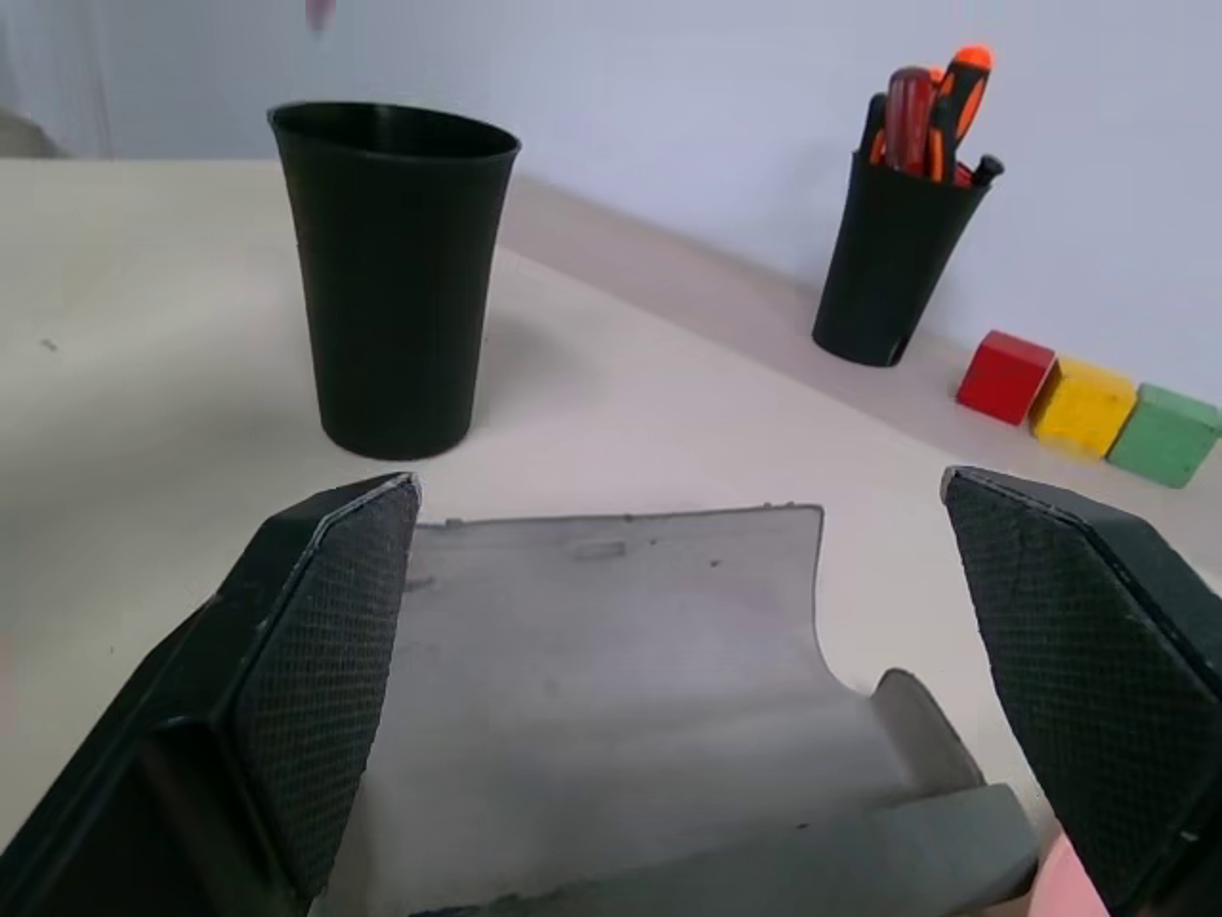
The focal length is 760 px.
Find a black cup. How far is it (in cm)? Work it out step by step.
Location: (881, 285)
Opposite edges: (871, 364), (918, 179)
Span in pixels = sqrt((918 - 871)**2 + (364 - 179)**2) = 191 px
Physical span ~ 11.5 cm
Distance = focal length * physical span / span in pixels = 760 * 11.5 / 191 = 45.8 cm
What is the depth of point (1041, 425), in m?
0.429
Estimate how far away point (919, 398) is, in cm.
44.6
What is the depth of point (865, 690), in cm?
22.2
